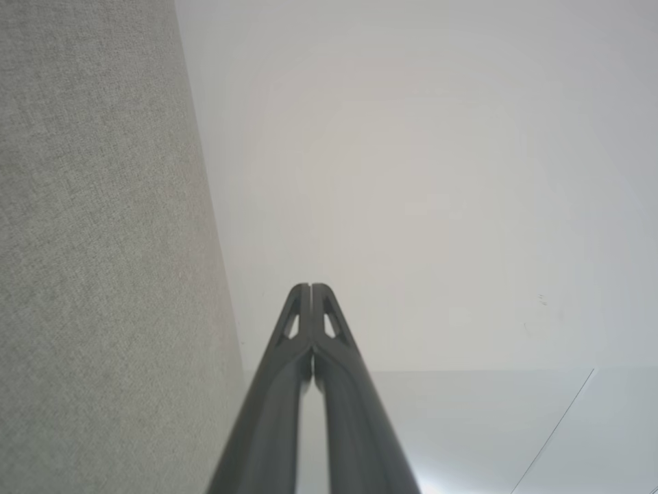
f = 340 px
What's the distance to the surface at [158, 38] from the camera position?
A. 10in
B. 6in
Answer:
A.
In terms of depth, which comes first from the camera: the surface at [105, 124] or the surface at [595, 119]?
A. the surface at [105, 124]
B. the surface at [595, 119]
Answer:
A.
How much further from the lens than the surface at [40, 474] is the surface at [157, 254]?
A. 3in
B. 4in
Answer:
B.
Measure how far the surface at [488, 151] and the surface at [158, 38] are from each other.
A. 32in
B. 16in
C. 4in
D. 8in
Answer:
B.
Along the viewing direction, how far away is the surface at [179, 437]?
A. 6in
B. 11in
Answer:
B.
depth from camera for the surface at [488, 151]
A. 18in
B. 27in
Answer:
A.
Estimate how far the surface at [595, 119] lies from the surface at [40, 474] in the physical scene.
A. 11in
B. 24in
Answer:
B.
